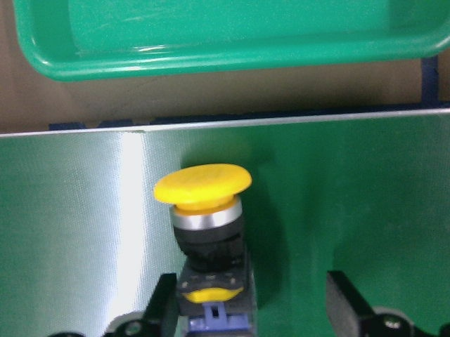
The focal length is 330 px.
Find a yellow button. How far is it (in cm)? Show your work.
Position in the image: (202, 187)
Edge pixels: (155, 195), (251, 179)
Span in pixels = √((251 − 155)² + (195 − 179)²) = 97 px
True span ≈ 4.0 cm
Distance from the camera = focal length × true span / span in pixels = 330 × 4.0 / 97 = 13.6 cm
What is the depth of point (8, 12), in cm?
21.4
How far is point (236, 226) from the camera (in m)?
0.134
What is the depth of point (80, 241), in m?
0.165
